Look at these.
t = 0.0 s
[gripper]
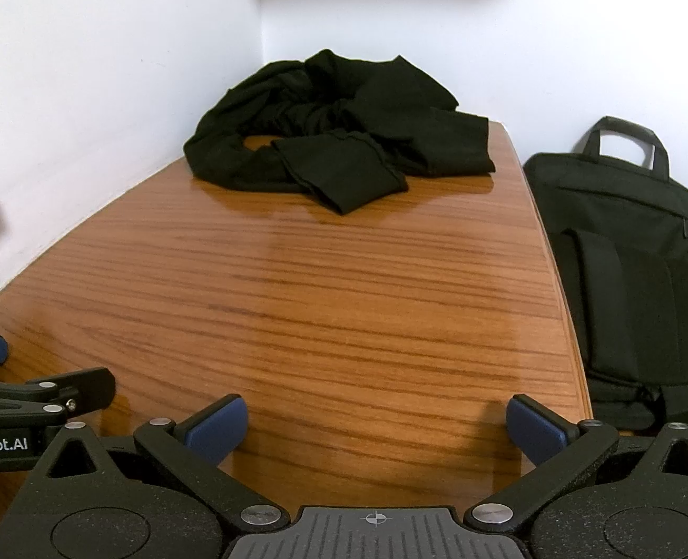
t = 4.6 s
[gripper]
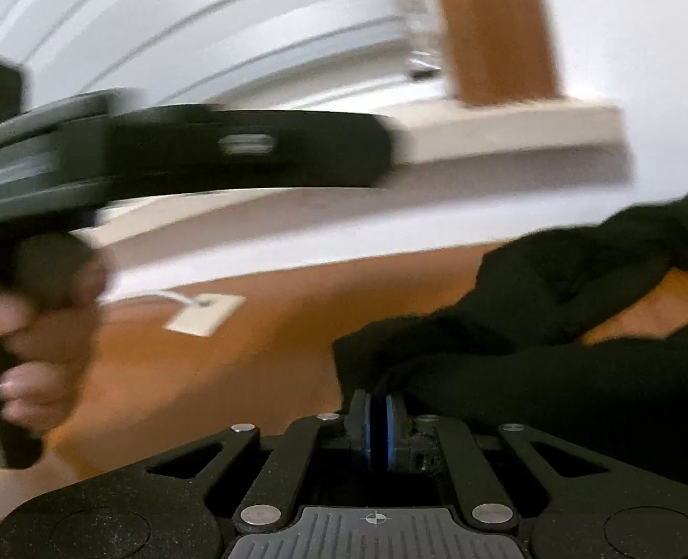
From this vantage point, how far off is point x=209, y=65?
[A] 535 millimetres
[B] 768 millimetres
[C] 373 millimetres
[C] 373 millimetres
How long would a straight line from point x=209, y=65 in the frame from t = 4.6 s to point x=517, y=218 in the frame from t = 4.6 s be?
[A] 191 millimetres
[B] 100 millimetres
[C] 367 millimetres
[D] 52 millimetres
[C] 367 millimetres
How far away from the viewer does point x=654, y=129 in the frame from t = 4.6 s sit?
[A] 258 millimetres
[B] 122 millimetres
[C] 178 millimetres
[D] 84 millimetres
[A] 258 millimetres
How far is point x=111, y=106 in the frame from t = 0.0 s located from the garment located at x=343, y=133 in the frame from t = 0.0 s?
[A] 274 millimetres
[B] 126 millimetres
[A] 274 millimetres
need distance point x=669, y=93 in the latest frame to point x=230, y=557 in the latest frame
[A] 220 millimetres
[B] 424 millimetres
[B] 424 millimetres
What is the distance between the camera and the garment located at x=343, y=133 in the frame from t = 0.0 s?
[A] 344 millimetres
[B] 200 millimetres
[A] 344 millimetres
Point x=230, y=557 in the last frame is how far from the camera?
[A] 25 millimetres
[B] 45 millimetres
[B] 45 millimetres
